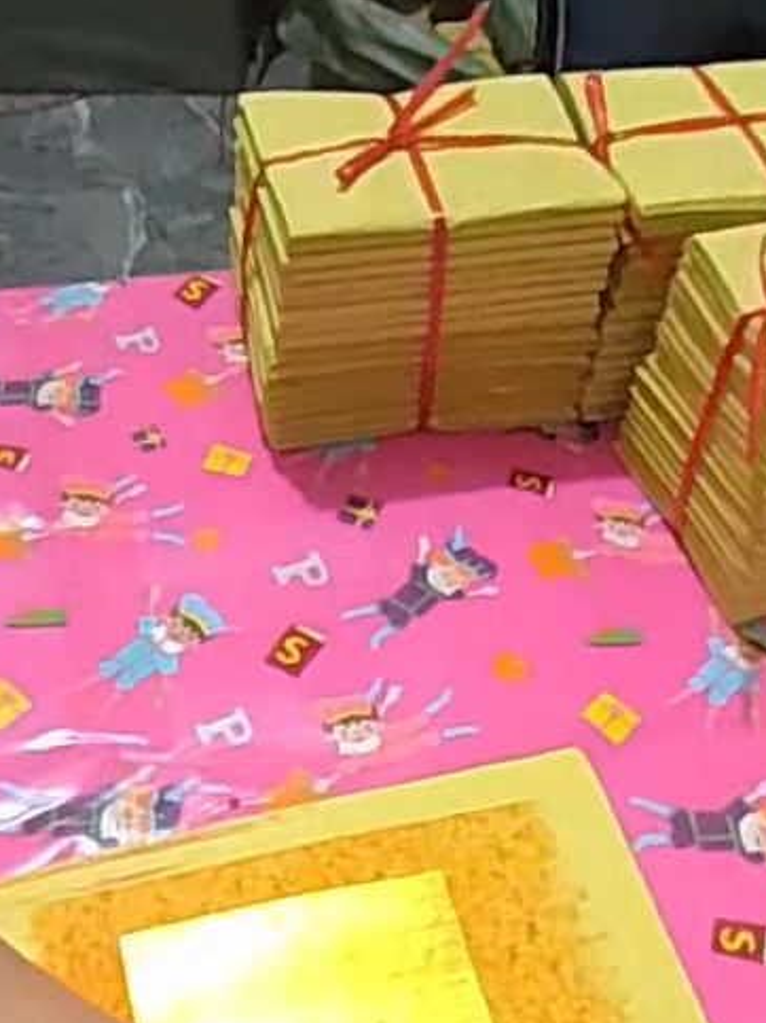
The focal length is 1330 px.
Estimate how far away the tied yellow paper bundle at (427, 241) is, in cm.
66.3
